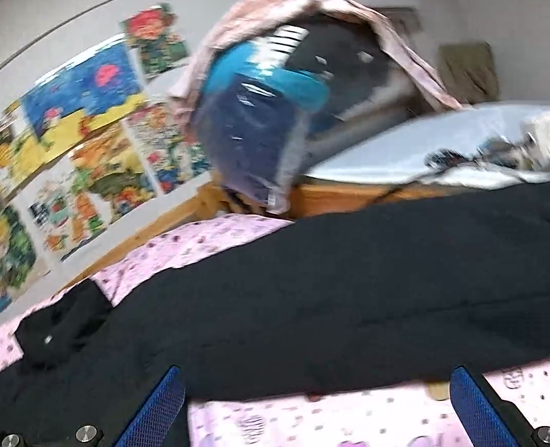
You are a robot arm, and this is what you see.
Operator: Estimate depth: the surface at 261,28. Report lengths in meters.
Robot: About 0.554 m.
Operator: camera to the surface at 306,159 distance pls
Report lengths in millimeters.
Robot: About 618 mm.
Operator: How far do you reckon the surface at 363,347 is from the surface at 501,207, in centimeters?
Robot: About 13.7 cm.
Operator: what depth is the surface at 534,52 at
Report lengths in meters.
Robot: About 1.353 m.
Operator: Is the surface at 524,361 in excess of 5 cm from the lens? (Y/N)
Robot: Y.
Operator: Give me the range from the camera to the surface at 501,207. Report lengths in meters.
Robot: About 0.180 m.
